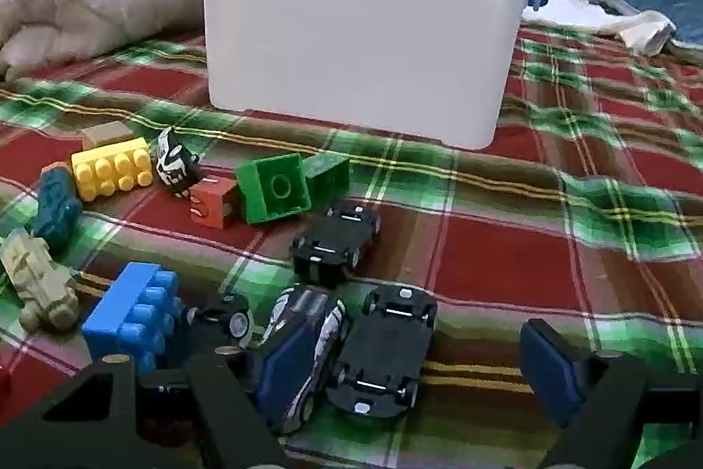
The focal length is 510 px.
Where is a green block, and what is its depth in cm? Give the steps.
Location: (271, 185)
Edges: (266, 158), (279, 217)
Apparent size = sqrt((279 - 266)**2 + (217 - 158)**2) = 60 px
Real size ~ 3.2 cm
Depth = focal length * real size / apparent size = 510 * 3.2 / 60 = 27.2 cm
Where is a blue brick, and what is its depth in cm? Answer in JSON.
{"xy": [134, 318], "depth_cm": 16.1}
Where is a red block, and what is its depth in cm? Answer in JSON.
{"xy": [214, 197], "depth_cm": 24.5}
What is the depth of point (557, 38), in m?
0.831
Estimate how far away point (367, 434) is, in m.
0.169
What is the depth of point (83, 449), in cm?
5.3
